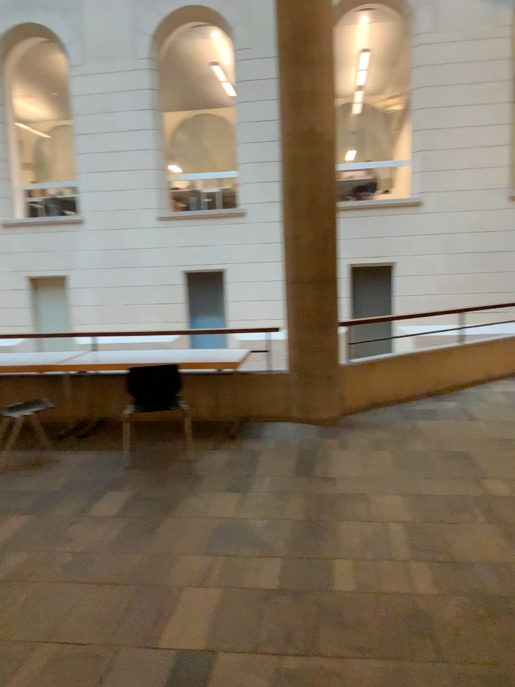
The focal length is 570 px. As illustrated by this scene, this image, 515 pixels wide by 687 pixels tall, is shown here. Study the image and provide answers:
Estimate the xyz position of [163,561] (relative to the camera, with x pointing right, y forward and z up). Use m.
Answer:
(-0.50, 3.02, -1.16)

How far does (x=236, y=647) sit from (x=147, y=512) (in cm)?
146

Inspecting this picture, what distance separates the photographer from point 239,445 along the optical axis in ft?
16.2

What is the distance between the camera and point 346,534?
3238mm

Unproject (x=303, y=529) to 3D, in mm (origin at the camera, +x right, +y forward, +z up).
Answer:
(261, 3332, -1095)

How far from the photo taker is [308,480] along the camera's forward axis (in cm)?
407

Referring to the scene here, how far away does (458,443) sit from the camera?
4.66 meters

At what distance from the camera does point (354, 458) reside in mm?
4453

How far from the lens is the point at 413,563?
2.89m

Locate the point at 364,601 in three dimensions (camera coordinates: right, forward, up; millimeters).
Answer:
(482, 2586, -1178)

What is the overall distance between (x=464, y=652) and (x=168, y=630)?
47.6 inches

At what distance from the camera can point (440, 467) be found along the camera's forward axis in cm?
417

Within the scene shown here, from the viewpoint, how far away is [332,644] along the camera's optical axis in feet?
7.58

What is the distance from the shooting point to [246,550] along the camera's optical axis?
3105 millimetres

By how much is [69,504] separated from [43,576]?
3.02 ft
